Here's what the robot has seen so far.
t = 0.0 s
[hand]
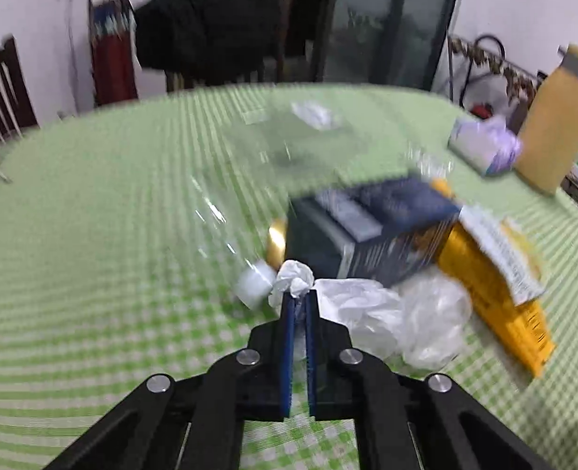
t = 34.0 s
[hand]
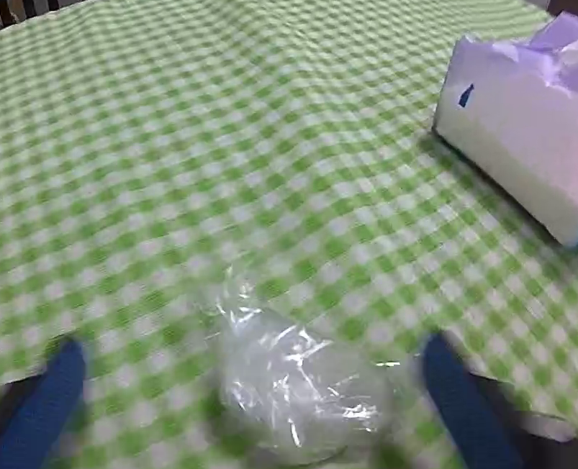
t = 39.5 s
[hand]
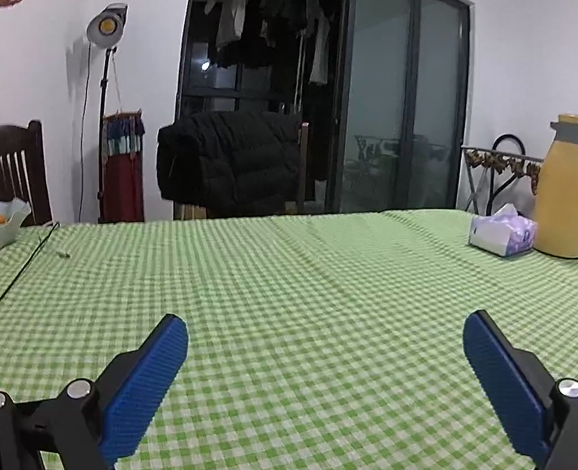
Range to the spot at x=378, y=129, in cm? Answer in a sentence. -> I'd say 234.7 cm.
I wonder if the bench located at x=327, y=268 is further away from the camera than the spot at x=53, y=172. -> no
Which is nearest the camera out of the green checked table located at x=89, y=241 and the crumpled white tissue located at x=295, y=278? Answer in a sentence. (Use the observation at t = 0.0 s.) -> That would be the crumpled white tissue.
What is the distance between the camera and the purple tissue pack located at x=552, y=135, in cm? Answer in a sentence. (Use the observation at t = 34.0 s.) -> The purple tissue pack located at x=552, y=135 sits about 15.1 cm away.
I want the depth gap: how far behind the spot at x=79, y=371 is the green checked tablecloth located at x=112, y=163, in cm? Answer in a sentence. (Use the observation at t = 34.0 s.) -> The gap is 7.7 cm.
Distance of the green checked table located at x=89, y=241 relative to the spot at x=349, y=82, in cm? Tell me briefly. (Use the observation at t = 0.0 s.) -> Straight line: 231.2 cm.
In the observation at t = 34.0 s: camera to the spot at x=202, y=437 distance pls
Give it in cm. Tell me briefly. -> Looks like 11.9 cm.
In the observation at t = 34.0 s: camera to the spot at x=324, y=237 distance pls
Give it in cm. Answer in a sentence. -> It's roughly 16.8 cm from the lens.
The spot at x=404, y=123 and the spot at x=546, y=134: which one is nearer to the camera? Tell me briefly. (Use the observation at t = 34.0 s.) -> the spot at x=546, y=134
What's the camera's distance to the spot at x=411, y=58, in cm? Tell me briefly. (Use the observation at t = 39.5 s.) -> Roughly 224.4 cm.
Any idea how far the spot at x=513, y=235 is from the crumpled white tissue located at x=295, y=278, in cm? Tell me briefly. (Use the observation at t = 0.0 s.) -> Roughly 28.3 cm in a straight line.
